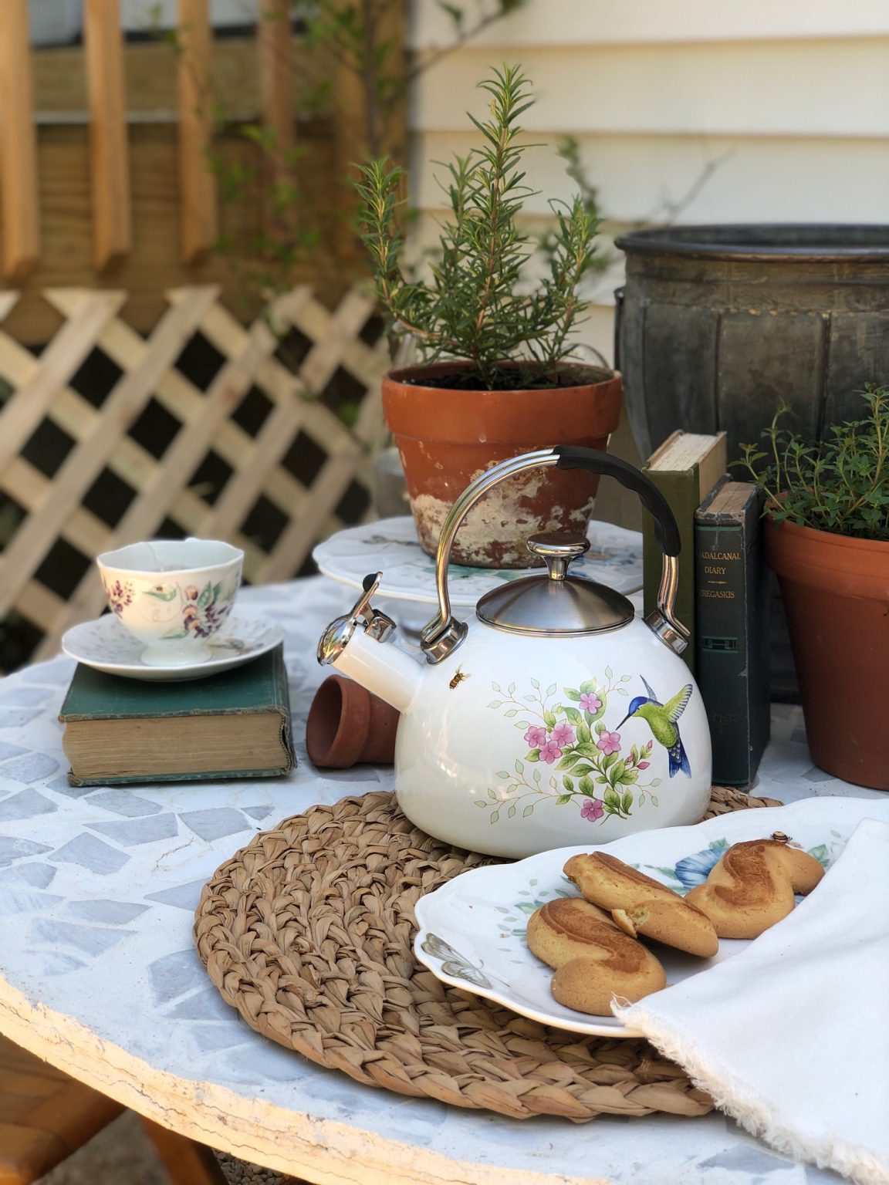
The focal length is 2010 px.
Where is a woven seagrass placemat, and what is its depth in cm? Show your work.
Position in the image: (375, 990)
Opposite edges: (214, 877), (702, 1114)
Size in pixels = √((702 - 214)² + (1114 - 877)²) = 543 px
Actual size ≈ 31.0 cm
Depth = focal length × actual size / size in pixels = 2010 × 31.0 / 543 = 114.8 cm
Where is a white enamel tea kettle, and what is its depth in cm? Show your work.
Position in the image: (539, 694)
Opposite edges: (439, 541), (656, 826)
Size in pixels = √((656 - 439)² + (826 - 541)²) = 358 px
Actual size ≈ 22.3 cm
Depth = focal length × actual size / size in pixels = 2010 × 22.3 / 358 = 125.2 cm
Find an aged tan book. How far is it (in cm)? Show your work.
Position in the image: (178, 727)
Opposite edges: (64, 734), (289, 717)
Size in pixels = √((289 - 64)² + (734 - 717)²) = 226 px
Actual size ≈ 16.0 cm
Depth = focal length × actual size / size in pixels = 2010 × 16.0 / 226 = 142.3 cm
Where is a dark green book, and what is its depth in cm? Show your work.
Position in the image: (733, 628)
Opposite edges: (728, 481), (738, 784)
Size in pixels = √((738 - 728)² + (784 - 481)²) = 303 px
Actual size ≈ 20.9 cm
Depth = focal length × actual size / size in pixels = 2010 × 20.9 / 303 = 138.6 cm
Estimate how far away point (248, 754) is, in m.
1.427
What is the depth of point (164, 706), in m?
1.418
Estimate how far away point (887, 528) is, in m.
1.350
